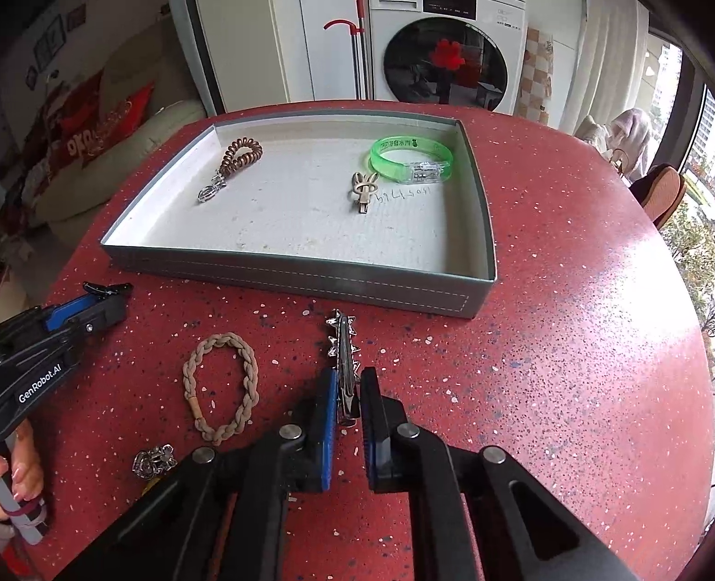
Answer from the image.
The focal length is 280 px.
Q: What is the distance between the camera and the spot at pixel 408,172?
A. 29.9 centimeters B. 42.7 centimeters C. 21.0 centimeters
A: C
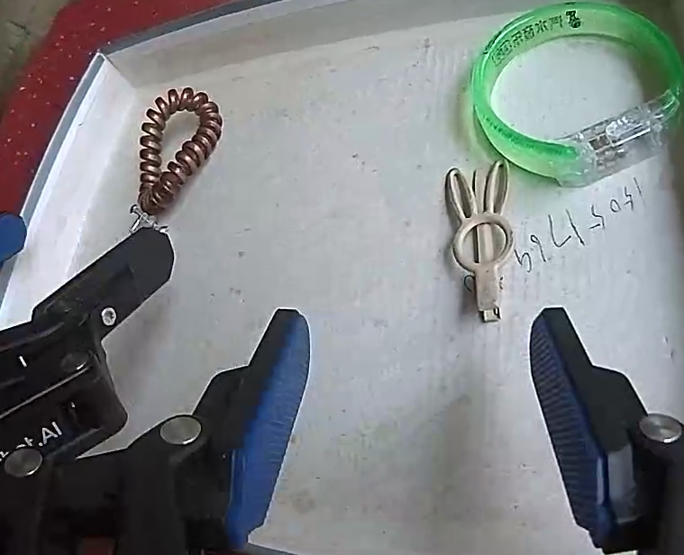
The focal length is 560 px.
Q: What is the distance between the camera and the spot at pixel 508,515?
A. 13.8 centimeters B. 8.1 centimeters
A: A
